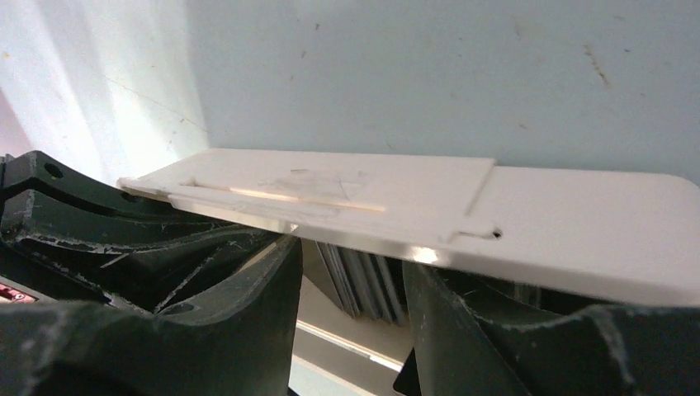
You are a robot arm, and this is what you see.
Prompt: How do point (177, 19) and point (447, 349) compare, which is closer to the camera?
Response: point (447, 349)

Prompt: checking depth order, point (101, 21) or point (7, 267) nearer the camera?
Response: point (7, 267)

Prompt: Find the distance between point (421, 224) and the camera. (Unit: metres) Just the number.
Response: 0.103

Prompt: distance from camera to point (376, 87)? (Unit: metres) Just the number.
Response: 0.146

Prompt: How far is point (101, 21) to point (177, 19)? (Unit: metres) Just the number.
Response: 0.086

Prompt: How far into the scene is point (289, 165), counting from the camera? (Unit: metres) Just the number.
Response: 0.172

